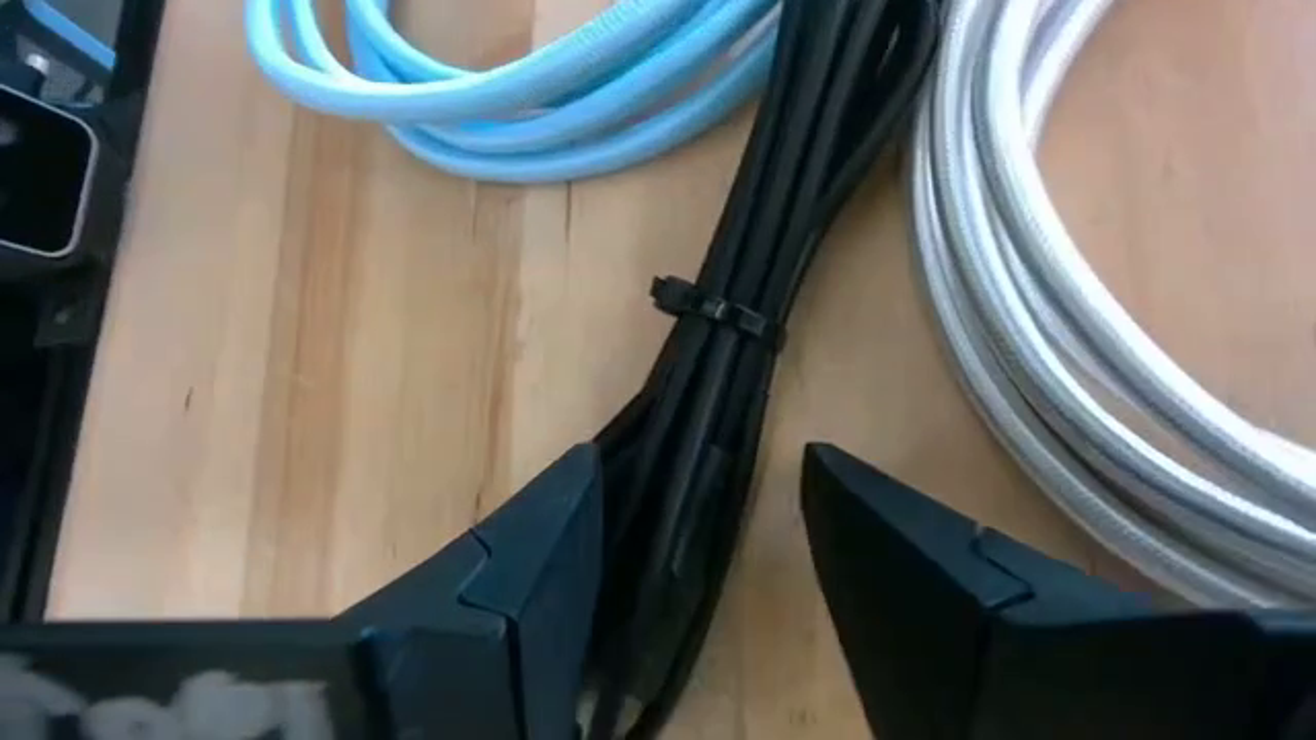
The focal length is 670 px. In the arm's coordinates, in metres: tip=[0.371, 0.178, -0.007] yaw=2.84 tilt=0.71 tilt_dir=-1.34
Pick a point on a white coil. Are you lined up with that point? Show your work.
White coil: pixel (1088, 371)
Going straight down, the gripper lands at: (718, 480)
Offset right in the picture ≈ 0.053 m
Offset up in the picture ≈ 0.012 m
Picture right, in the arm's axes = (cos(yaw), sin(yaw)) = (cos(2.84), sin(2.84)) = (-0.955, 0.297)
Picture up, in the arm's axes = (-sin(yaw), cos(yaw)) = (-0.297, -0.955)
Move = offset right * picture right + offset up * picture up = 0.053 * (-0.955, 0.297) + 0.012 * (-0.297, -0.955) = (-0.054, 0.004) m
Target = tip + move = (0.371, 0.178) + (-0.054, 0.004) = (0.317, 0.182) m
Distance to move = sqrt((-0.054)^2 + 0.004^2) = 0.054 m
Lined up (within 0.02 m)? 0.054 >= 0.02, so no
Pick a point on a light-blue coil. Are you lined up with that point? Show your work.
Light-blue coil: pixel (515, 83)
Going straight down, the gripper lands at: (718, 480)
Offset right in the picture ≈ -0.030 m
Offset up in the picture ≈ 0.070 m
Picture right, in the arm's axes = (cos(yaw), sin(yaw)) = (cos(2.84), sin(2.84)) = (-0.955, 0.297)
Picture up, in the arm's axes = (-sin(yaw), cos(yaw)) = (-0.297, -0.955)
Move = offset right * picture right + offset up * picture up = -0.030 * (-0.955, 0.297) + 0.070 * (-0.297, -0.955) = (0.008, -0.076) m
Target = tip + move = (0.371, 0.178) + (0.008, -0.076) = (0.379, 0.102) m
Distance to move = sqrt(0.008^2 + (-0.076)^2) = 0.076 m
Lined up (within 0.02 m)? 0.076 >= 0.02, so no
